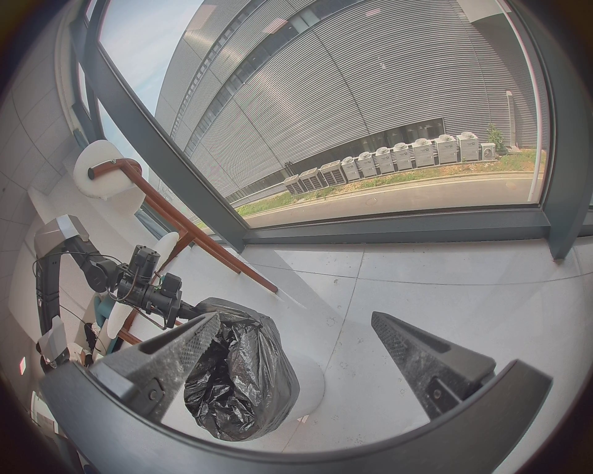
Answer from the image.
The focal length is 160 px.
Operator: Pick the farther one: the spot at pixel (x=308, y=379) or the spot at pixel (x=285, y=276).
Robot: The spot at pixel (x=285, y=276).
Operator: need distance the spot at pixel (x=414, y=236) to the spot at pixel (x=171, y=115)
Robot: 1171 mm.
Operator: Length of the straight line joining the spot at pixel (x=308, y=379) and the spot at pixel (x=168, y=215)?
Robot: 604 mm.
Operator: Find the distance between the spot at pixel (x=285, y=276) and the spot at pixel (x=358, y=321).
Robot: 359 mm.
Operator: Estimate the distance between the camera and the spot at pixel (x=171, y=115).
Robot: 554 mm.
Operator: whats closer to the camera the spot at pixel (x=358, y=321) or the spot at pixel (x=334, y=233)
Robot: The spot at pixel (x=358, y=321).
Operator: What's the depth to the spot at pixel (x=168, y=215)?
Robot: 394 mm.
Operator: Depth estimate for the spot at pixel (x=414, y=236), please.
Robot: 429 mm.
